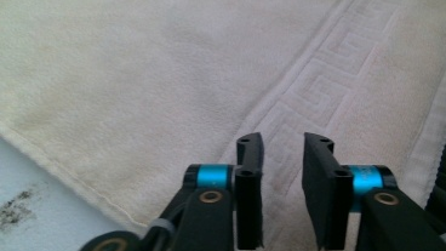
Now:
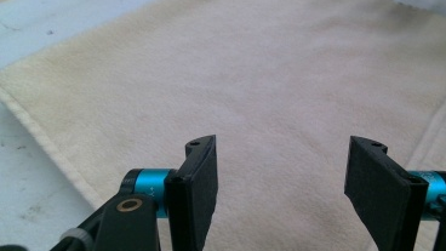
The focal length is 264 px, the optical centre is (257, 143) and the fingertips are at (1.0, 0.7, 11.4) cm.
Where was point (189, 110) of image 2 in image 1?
[91, 36]
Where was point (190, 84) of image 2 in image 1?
[94, 12]
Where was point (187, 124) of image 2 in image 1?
[87, 47]
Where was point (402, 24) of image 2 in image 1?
out of view
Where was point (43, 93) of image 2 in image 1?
out of view
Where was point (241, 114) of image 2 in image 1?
[143, 32]
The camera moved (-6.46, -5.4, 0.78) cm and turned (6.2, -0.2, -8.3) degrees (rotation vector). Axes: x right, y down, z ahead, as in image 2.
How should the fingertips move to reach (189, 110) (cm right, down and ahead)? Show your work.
Same point in image 1: (91, 36)
Lens distortion: small
With the camera's turn undone = (91, 36) rotated by (-6.2, 0.2, 8.3) degrees = (113, 47)
Shift in x = 113 - 189 = -76 px
Pixels from centre = 113 - 257 = -144 px
Depth = (focal length * move right - pixels from centre * move ahead) / shift = (264 * (-6.46) - (-144) * 0.78) / (-76) = (-1705.44 - (-112.32)) / (-76) = -1593.12 / (-76) = 21.0 cm
Right of the camera = (x - centre x) * depth / focal length = (189 - 257) * 21.0 / 264 = -5.4 cm
Down from the camera = (y - centre y) * depth / focal length = (110 - 143) * 21.0 / 264 = -2.6 cm
Offset = (right, down, depth) - fingertips = (-5.4, -2.6, 21.0) - (1.0, 0.7, 11.4) = (-6.4, -3.3, 9.6) cm
Between the fingers? no
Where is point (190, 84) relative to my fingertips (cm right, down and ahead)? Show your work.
Same point in image 1: (94, 12)
Lens distortion: small
With the camera's turn undone = (94, 12) rotated by (-6.2, 0.2, 8.3) degrees = (121, 26)
Shift in x = 121 - 190 = -69 px
Pixels from centre = 121 - 257 = -136 px
Depth = (focal length * move right - pixels from centre * move ahead) / shift = (264 * (-6.46) - (-136) * 0.78) / (-69) = (-1705.44 - (-106.08)) / (-69) = -1599.36 / (-69) = 23.2 cm
Right of the camera = (x - centre x) * depth / focal length = (190 - 257) * 23.2 / 264 = -5.9 cm
Down from the camera = (y - centre y) * depth / focal length = (84 - 143) * 23.2 / 264 = -5.2 cm
Offset = (right, down, depth) - fingertips = (-5.9, -5.2, 23.2) - (1.0, 0.7, 11.4) = (-6.9, -5.9, 11.8) cm
Between the fingers? no
